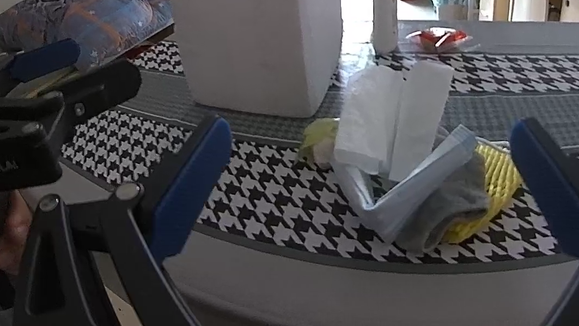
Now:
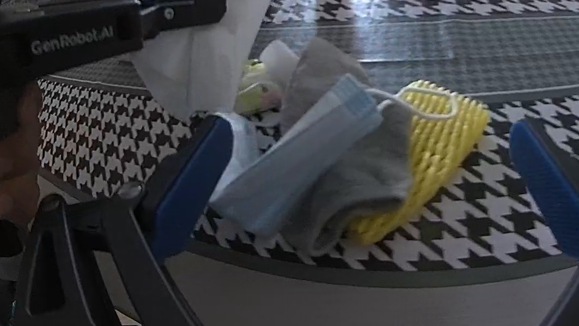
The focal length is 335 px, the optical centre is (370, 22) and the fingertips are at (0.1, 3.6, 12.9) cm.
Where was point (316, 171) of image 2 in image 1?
[426, 194]
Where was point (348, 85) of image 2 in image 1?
[463, 131]
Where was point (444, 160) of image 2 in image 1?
[504, 189]
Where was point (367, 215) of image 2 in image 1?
[462, 221]
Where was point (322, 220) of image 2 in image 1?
[430, 227]
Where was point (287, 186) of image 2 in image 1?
[409, 204]
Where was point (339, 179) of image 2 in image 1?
[442, 199]
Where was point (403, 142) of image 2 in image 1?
[481, 176]
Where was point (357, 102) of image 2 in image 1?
[468, 142]
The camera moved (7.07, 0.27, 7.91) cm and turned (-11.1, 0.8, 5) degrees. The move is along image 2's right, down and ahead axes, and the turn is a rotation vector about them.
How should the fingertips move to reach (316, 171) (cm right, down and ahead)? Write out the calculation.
Match in image 1: (426, 194)
Lens distortion: too large to triangulate
Estimated depth ~ 14.7 cm
Right of the camera ~ -2.6 cm
Down from the camera ~ 7.1 cm
From the fingertips = (right, down, depth) - fingertips = (-2.6, 7.1, 14.7) - (0.1, 3.6, 12.9) = (-2.7, 3.5, 1.8) cm
Between the fingers? no
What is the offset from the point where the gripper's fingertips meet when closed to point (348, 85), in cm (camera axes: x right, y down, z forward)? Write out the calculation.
Match in image 1: (463, 131)
Lens distortion: too large to triangulate
Estimated depth ~ 13.8 cm
Right of the camera = (x - centre x) * depth / focal length = (348 - 370) * 13.8 / 335 = -0.9 cm
Down from the camera = (y - centre y) * depth / focal length = (85 - 22) * 13.8 / 335 = 2.6 cm
From the fingertips = (right, down, depth) - fingertips = (-0.9, 2.6, 13.8) - (0.1, 3.6, 12.9) = (-1.0, -1.0, 0.9) cm
Between the fingers? maybe
